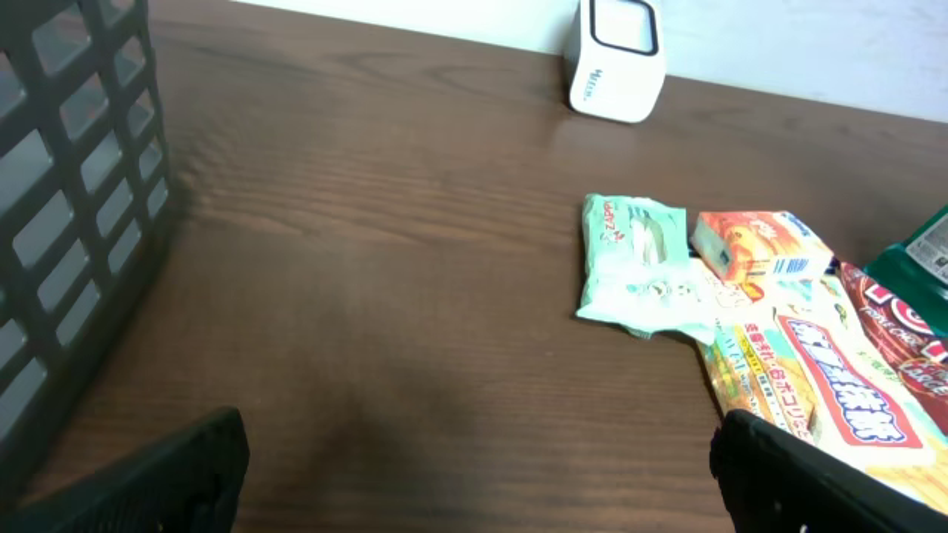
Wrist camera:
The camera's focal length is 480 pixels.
In the gripper's forward direction, the gap from the tips to the teal packet measures 18.7cm.
Measured left/right from the fingertips, the teal packet sits 10.2cm right.
